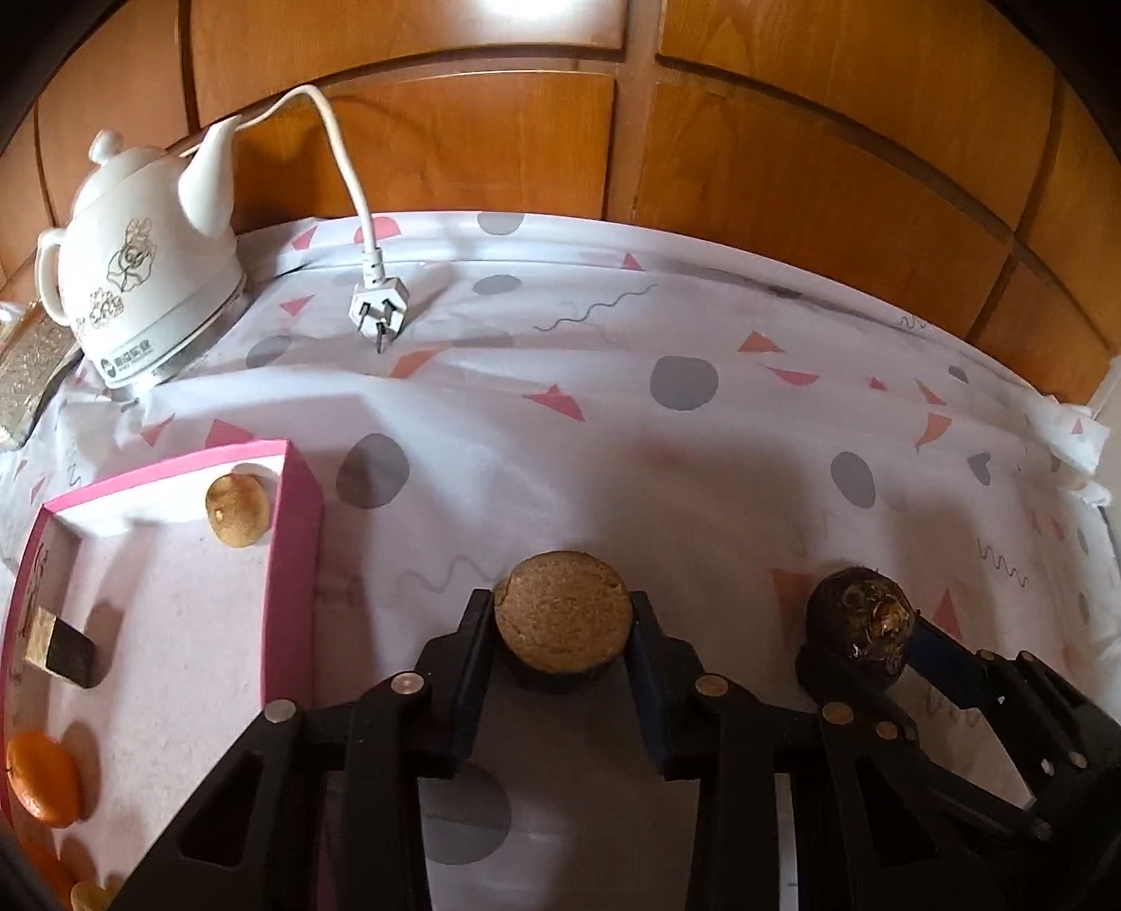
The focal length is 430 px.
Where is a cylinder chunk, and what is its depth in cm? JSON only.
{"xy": [560, 619], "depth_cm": 10.0}
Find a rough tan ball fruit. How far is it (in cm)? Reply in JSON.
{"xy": [237, 509], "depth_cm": 11.3}
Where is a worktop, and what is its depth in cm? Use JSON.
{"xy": [630, 435], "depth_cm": 17.1}
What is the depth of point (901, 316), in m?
0.255
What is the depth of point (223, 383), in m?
0.166
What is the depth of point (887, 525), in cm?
16.1
